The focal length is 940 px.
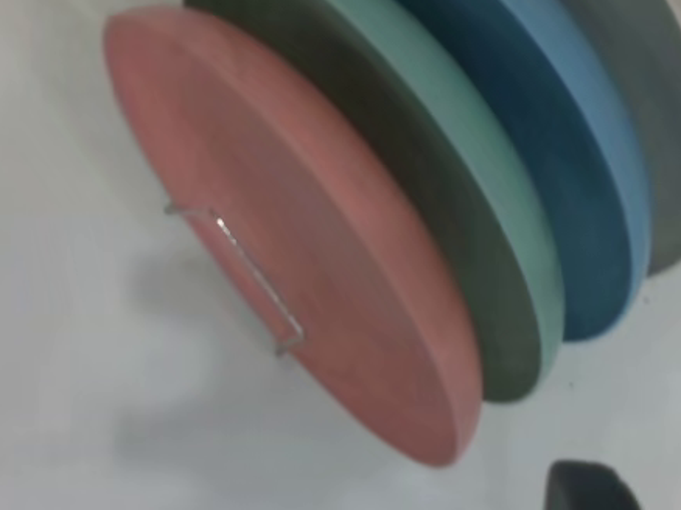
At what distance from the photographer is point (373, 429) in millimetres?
399

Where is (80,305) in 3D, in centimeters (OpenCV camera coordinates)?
(-12.0, 2.3, 43.3)

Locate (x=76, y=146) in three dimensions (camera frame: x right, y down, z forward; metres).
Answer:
(-0.122, -0.050, 0.436)

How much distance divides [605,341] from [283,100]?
0.281 meters

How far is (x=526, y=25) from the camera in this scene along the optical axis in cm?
27.8

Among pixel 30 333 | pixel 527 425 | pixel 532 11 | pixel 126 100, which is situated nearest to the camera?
pixel 532 11

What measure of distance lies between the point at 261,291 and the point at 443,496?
0.464 feet

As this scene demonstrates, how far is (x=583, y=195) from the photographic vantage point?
29.3 centimetres

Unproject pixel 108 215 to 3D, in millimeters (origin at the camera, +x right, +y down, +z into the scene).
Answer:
(-108, -18, 438)

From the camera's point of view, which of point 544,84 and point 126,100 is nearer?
point 544,84

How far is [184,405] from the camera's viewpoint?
441mm

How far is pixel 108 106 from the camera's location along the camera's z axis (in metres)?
0.440

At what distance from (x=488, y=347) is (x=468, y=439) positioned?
3.1cm

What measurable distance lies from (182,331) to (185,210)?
58 mm

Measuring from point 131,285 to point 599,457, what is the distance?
250 millimetres

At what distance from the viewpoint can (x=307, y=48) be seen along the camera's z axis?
11.92 inches

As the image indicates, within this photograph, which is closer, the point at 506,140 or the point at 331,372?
the point at 506,140

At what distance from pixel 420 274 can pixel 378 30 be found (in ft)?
0.233

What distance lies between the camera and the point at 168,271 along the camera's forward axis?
0.442 meters

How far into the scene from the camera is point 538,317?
29.5cm

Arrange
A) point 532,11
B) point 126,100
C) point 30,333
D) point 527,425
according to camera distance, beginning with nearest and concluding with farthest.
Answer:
point 532,11 < point 126,100 < point 30,333 < point 527,425

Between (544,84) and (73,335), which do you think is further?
(73,335)

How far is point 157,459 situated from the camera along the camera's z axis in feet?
1.434
